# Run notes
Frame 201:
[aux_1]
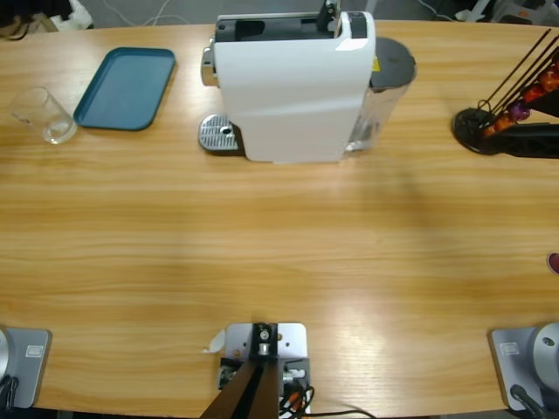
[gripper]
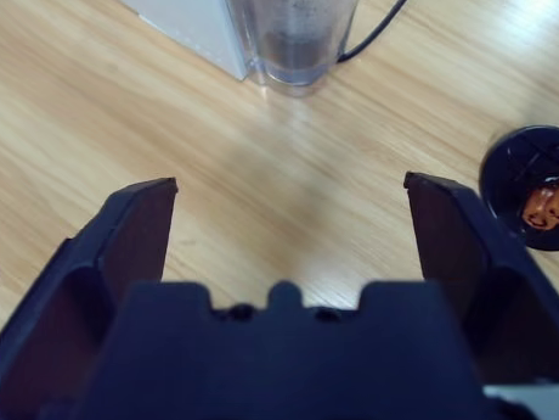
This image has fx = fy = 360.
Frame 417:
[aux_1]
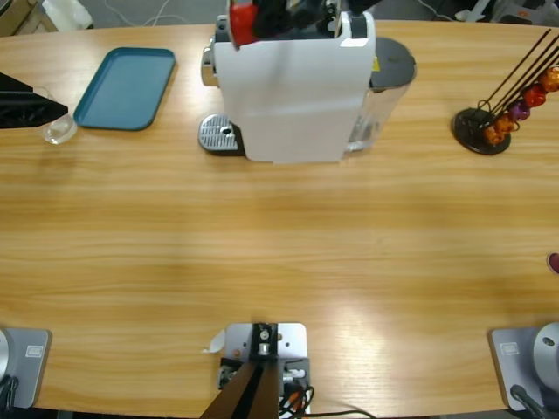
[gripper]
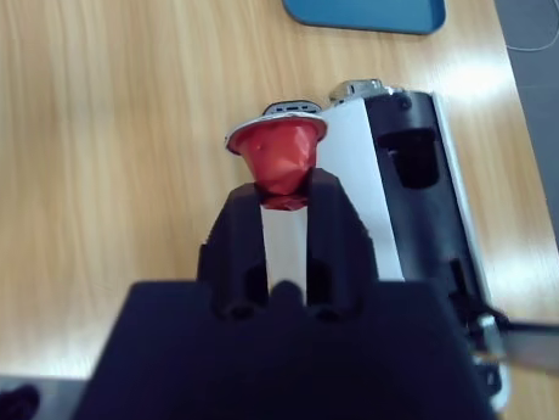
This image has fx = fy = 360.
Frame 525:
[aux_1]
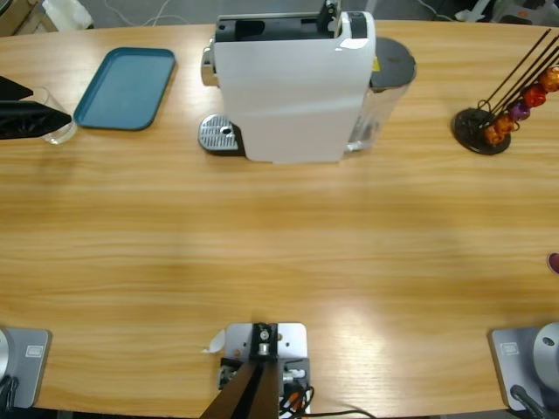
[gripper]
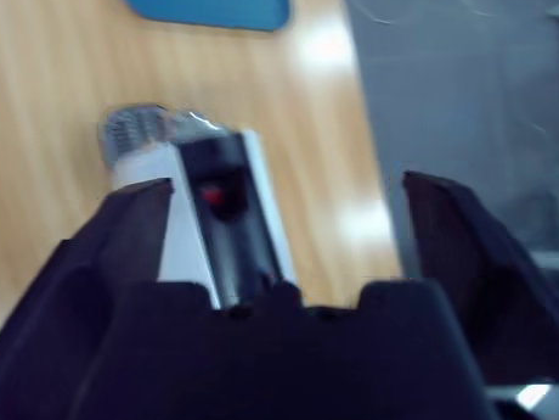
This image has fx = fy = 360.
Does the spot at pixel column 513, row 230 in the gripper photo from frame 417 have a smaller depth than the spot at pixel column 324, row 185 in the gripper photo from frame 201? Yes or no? no
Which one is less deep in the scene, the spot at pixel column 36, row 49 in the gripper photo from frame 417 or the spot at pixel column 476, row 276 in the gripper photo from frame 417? the spot at pixel column 476, row 276 in the gripper photo from frame 417
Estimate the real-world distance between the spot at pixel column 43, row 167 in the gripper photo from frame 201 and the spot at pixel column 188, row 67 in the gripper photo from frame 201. 16.7 centimetres
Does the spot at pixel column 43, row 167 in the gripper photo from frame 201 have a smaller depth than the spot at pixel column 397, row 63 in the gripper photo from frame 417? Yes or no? yes
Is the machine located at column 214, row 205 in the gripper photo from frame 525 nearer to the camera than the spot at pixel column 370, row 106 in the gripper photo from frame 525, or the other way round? the machine located at column 214, row 205 in the gripper photo from frame 525
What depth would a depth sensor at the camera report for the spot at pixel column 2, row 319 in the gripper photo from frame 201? 32.6 centimetres
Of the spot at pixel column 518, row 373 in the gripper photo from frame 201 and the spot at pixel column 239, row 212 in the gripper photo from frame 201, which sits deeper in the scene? the spot at pixel column 239, row 212 in the gripper photo from frame 201
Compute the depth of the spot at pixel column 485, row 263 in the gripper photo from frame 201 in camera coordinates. 7.4 centimetres
